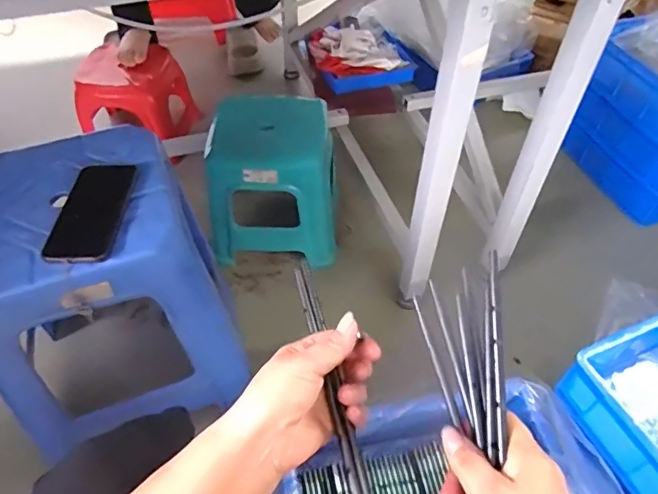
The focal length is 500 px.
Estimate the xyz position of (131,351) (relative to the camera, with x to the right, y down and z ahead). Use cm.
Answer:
(-41.3, 21.8, 104.0)

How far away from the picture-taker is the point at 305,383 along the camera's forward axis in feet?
1.190

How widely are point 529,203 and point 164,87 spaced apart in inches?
36.95

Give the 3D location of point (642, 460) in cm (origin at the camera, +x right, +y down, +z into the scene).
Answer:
(43.6, 29.7, 69.2)

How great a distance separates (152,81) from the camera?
1265 mm

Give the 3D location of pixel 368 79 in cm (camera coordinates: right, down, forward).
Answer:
(10.4, -43.7, 130.1)

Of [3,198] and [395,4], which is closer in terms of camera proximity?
[3,198]

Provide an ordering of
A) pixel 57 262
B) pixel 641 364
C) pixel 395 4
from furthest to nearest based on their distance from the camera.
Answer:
pixel 395 4 → pixel 641 364 → pixel 57 262

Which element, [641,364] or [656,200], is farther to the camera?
[656,200]

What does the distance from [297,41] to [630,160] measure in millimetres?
969

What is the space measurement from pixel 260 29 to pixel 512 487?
1.537 m

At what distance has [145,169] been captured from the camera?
2.247ft

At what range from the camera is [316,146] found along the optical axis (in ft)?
3.206

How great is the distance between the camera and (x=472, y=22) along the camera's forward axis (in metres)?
0.599

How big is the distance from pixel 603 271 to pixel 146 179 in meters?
1.307

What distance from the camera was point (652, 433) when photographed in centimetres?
76.5

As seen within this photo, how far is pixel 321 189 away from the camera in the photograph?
1.019 meters

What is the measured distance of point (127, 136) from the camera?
2.397 ft

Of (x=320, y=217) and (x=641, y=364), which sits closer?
(x=641, y=364)

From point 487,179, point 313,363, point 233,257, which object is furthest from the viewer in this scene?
point 233,257

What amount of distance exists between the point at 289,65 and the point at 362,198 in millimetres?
606

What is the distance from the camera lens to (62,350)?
3.312ft

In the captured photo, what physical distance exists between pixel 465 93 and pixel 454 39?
0.258ft
